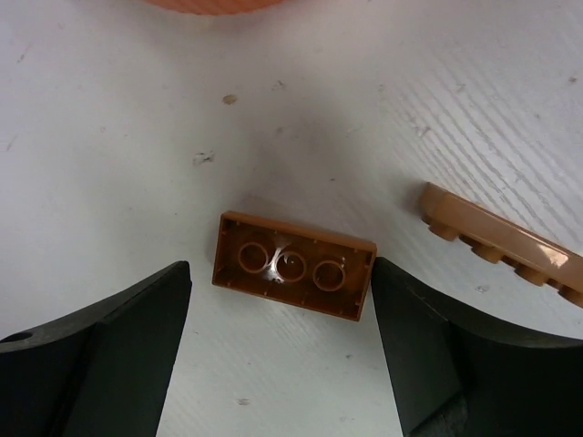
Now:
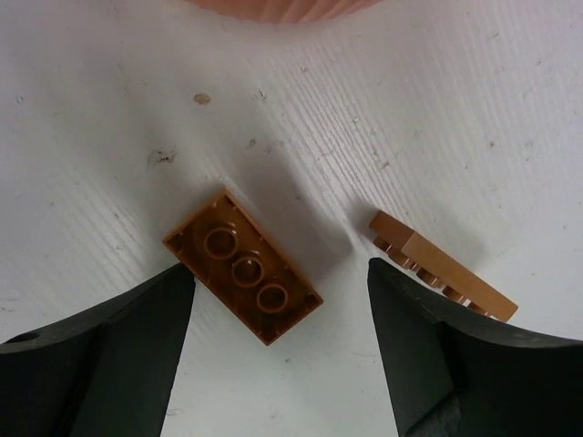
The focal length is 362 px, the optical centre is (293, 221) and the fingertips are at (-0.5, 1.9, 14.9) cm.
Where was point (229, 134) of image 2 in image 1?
[257, 127]
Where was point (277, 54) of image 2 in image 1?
[290, 41]
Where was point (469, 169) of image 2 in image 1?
[543, 118]
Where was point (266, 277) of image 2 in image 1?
[309, 260]
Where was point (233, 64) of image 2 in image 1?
[252, 61]
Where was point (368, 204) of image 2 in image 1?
[412, 176]
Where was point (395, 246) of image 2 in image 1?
[442, 220]
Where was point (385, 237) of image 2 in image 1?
[430, 212]
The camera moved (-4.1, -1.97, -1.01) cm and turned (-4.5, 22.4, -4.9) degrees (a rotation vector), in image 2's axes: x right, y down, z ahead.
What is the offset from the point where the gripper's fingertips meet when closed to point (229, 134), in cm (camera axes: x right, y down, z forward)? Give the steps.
In image 1: (257, 127)
Lens distortion: small
With the camera's turn undone = (257, 127) rotated by (4.5, -22.4, 4.9) degrees = (108, 72)
Parallax in x = 108 - 229 = -121 px
Pixels from centre = 108 - 293 = -185 px
Depth = (focal length * move right - pixels from centre * move ahead) / parallax = (362 * (-4.1) - (-185) * (-1.01)) / (-121) = (-1484.2 - 186.85) / (-121) = -1671.05 / (-121) = 13.8 cm
Right of the camera = (x - centre x) * depth / focal length = (229 - 293) * 13.8 / 362 = -2.4 cm
Down from the camera = (y - centre y) * depth / focal length = (134 - 221) * 13.8 / 362 = -3.3 cm
From the fingertips = (right, down, depth) - fingertips = (-2.4, -3.3, 13.8) - (-0.5, 1.9, 14.9) = (-1.9, -5.2, -1.1) cm
Is that point where the fingertips would close? no
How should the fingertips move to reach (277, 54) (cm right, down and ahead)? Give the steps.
In image 1: (290, 41)
Lens distortion: small
With the camera's turn undone = (290, 41) rotated by (4.5, -22.4, 4.9) degrees = (156, -18)
Parallax in x = 156 - 277 = -121 px
Pixels from centre = 156 - 293 = -137 px
Depth = (focal length * move right - pixels from centre * move ahead) / parallax = (362 * (-4.1) - (-137) * (-1.01)) / (-121) = (-1484.2 - 138.37) / (-121) = -1622.57 / (-121) = 13.4 cm
Right of the camera = (x - centre x) * depth / focal length = (277 - 293) * 13.4 / 362 = -0.6 cm
Down from the camera = (y - centre y) * depth / focal length = (54 - 221) * 13.4 / 362 = -6.2 cm
From the fingertips = (right, down, depth) - fingertips = (-0.6, -6.2, 13.4) - (-0.5, 1.9, 14.9) = (-0.1, -8.1, -1.5) cm
Is that point where the fingertips would close? no
